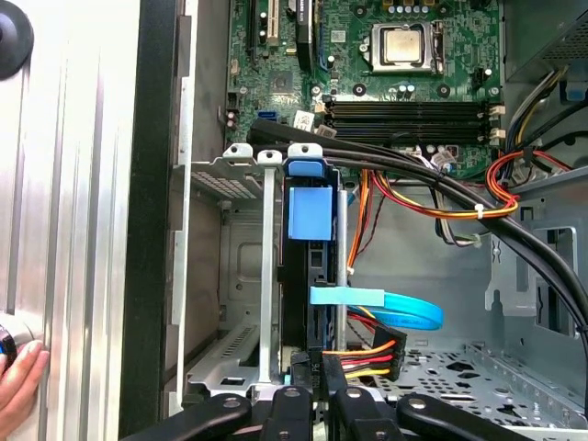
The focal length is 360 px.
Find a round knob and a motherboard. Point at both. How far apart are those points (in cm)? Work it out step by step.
Round knob: pixel (15, 334), depth ≈ 33.9 cm
Motherboard: pixel (399, 73), depth ≈ 32.9 cm
Difference in the image plane ≈ 43.2 cm
Depth difference = 33.9 - 32.9 = 1.0 cm
Straight-line distance = √(difference in the image plane² + depth difference²) = √(43.2² + 1.0²) = 43.2 cm
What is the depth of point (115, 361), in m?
0.341
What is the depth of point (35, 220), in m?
0.353
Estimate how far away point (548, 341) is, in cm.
25.7
